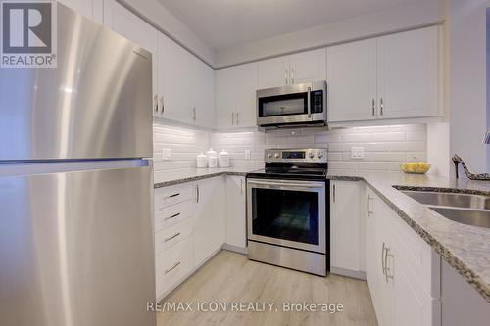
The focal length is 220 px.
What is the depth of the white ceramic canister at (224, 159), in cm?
284.6
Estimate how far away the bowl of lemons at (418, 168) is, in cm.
196.6
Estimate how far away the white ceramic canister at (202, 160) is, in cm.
270.7
